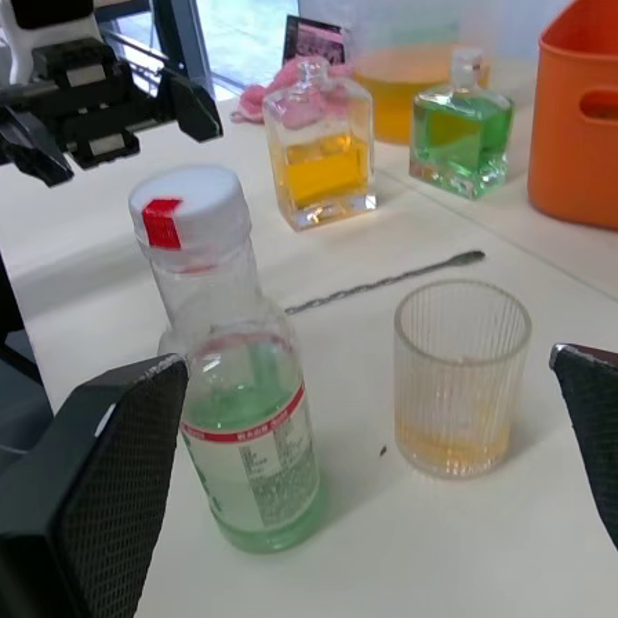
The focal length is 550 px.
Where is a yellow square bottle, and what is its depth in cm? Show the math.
Location: (320, 155)
Opposite edges: (310, 57), (334, 220)
Size in pixels = √((334 - 310)² + (220 - 57)²) = 165 px
Physical size ≈ 14.7 cm
Depth = focal length × physical size / size in pixels = 550 × 14.7 / 165 = 49.0 cm
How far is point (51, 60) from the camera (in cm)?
28.0
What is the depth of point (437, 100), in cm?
52.6
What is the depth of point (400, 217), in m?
0.533
